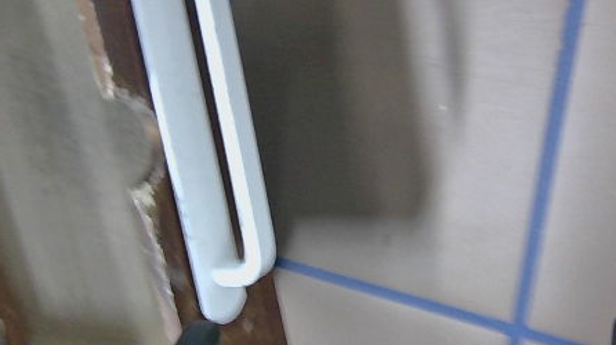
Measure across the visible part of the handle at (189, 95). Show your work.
Real size ≈ 4.0 cm
Edge pixels: (154, 104), (243, 84)
Apparent size = sqrt((243 - 154)^2 + (104 - 84)^2) = 91 px
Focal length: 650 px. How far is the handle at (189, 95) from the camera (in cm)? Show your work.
Distance = focal length * real size / apparent size = 650 * 4.0 / 91 = 28.6 cm
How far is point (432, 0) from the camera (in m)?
0.386
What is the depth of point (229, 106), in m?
0.272
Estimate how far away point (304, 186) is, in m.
0.475
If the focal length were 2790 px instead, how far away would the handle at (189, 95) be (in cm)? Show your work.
Distance = focal length * real size / apparent size = 2790 * 4.0 / 91 = 122.6 cm
